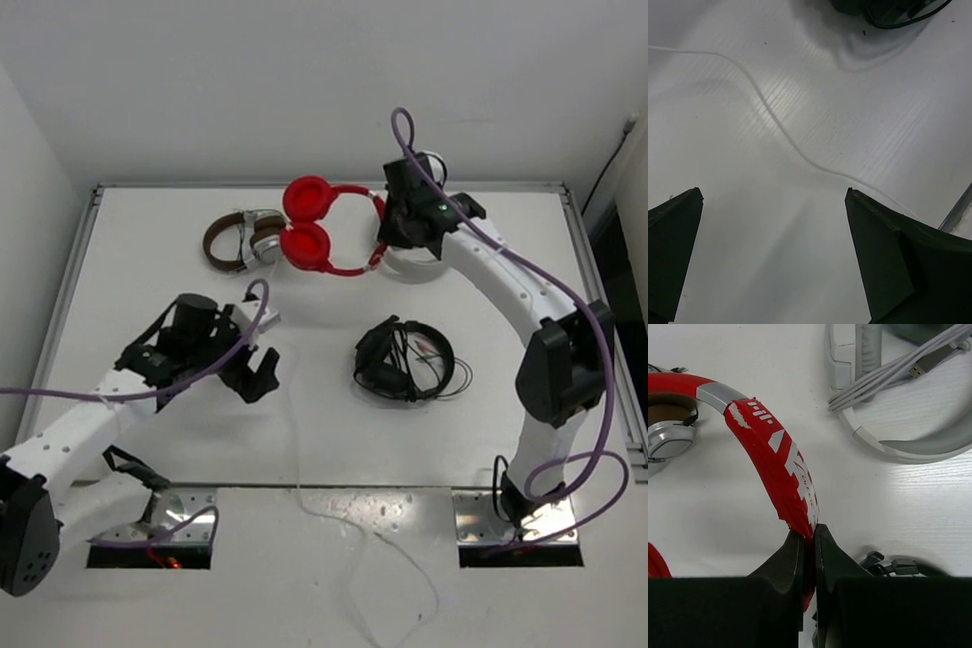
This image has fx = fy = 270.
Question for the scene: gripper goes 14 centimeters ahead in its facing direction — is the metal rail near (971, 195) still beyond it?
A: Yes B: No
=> B: No
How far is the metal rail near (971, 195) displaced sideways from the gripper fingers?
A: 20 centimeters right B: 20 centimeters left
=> A: 20 centimeters right
